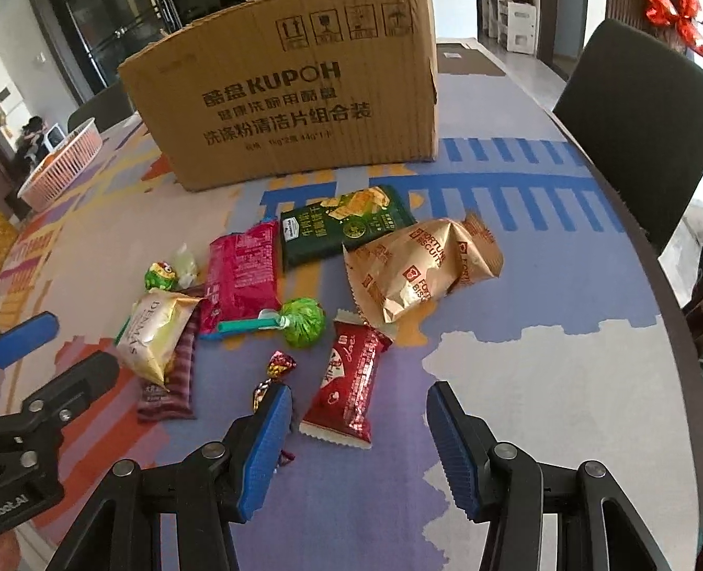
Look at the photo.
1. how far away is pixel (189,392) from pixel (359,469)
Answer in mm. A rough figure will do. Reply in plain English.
100 millimeters
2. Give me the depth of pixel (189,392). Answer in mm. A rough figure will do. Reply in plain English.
Estimated at 155 millimeters.
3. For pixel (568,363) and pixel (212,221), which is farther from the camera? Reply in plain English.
I'd go with pixel (212,221).
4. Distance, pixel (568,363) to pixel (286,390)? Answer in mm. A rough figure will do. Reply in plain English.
Looks like 137 millimeters.
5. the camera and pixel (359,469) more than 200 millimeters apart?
nope
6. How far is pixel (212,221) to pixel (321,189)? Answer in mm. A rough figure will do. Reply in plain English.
Somewhere around 93 millimeters.
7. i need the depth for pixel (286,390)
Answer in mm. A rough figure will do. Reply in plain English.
About 109 millimeters from the camera.
